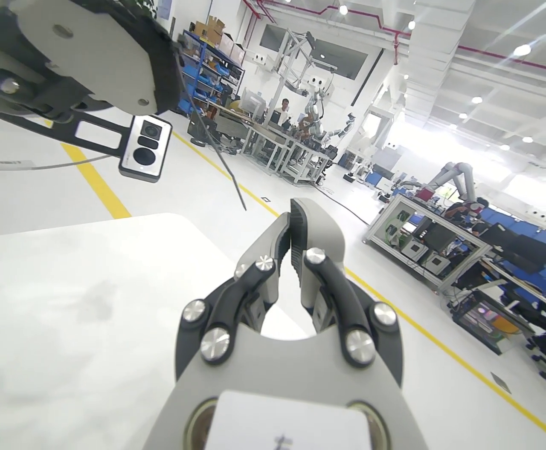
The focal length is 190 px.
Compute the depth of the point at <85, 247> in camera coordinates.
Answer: About 37.2 cm.
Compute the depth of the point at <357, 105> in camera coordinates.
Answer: About 589.1 cm.
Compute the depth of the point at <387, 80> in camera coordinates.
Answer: About 581.0 cm.
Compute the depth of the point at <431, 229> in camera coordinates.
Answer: About 281.7 cm.
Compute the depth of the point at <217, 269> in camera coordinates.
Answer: About 48.1 cm.
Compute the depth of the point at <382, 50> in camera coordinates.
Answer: About 545.1 cm.
